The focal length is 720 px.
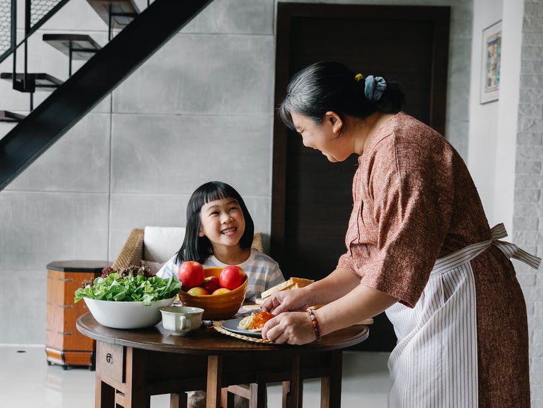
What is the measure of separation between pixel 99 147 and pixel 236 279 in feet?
9.72

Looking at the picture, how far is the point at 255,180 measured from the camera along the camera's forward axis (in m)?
4.89

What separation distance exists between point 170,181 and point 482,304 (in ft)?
11.0

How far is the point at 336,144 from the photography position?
180 cm

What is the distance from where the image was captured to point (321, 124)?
5.76ft

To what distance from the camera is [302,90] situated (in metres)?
1.75

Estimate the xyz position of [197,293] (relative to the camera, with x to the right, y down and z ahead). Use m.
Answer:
(-0.22, 0.26, 2.11)

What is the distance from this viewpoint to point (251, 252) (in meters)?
3.14

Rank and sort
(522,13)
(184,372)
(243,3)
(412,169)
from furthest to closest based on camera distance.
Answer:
(243,3) → (522,13) → (184,372) → (412,169)

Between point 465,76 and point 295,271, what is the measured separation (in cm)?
175

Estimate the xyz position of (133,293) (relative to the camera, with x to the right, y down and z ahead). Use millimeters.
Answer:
(-387, 251, 2002)

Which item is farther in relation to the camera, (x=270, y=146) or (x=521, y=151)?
(x=270, y=146)

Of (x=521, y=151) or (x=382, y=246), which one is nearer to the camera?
(x=382, y=246)

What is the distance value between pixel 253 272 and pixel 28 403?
1.60m

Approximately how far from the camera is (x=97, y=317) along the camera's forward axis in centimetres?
201

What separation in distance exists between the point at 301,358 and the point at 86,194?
3.04m

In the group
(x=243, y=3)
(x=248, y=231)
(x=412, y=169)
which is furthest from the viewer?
(x=243, y=3)

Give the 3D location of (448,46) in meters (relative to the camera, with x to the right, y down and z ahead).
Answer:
(1.19, -1.06, 4.89)

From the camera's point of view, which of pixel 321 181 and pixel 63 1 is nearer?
pixel 63 1

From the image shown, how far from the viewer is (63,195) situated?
4844 mm

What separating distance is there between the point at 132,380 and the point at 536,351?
2776 mm

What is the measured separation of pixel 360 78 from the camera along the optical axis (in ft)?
5.79

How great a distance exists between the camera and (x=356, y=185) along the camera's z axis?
6.05ft
